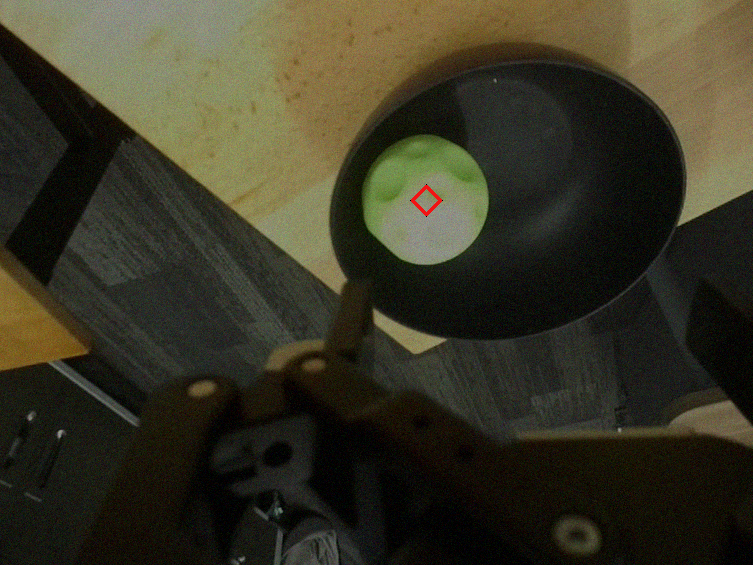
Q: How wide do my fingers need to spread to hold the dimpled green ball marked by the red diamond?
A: The dimpled green ball marked by the red diamond measures 0.061m across.
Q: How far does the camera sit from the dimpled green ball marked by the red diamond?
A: In this image, the depth of the dimpled green ball marked by the red diamond is roughly 0.266m.
